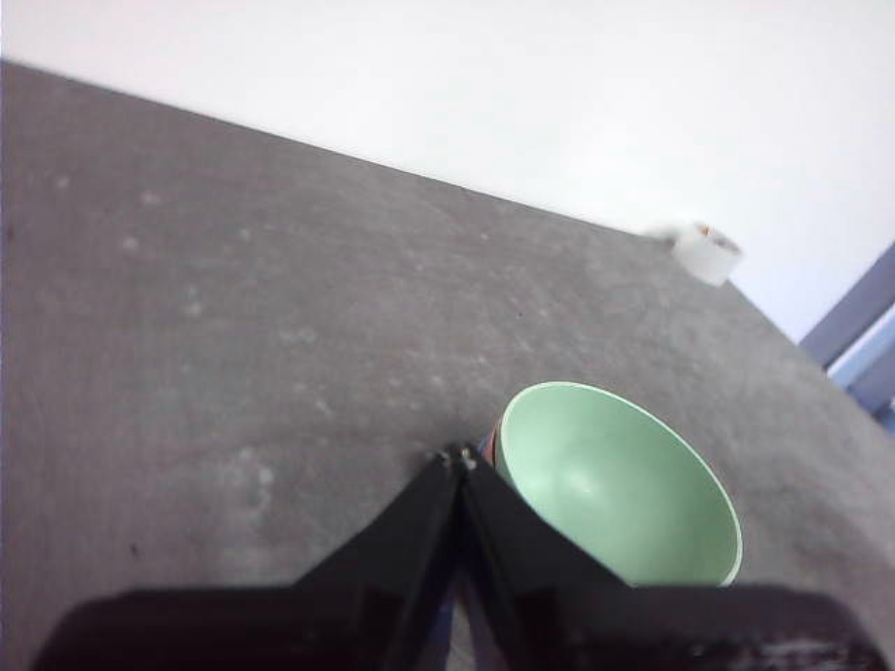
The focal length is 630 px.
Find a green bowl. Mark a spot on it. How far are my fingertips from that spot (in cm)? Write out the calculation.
Where the fingertips would meet: pixel (457, 464), depth ≈ 13.3 cm
Green bowl: pixel (597, 467), depth ≈ 44.1 cm
Forward = object depth − fingertip depth = 44.1 − 13.3 = 30.8 cm
Right of the fingertips ≈ 9.7 cm
Down from the fingertips ≈ 6.4 cm
Straight-line distance = √(forward² + right² + down²) = √(30.8² + 9.7² + 6.4²) = 32.9 cm
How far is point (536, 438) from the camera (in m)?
0.415
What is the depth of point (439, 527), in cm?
10.0
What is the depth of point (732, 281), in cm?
126.2
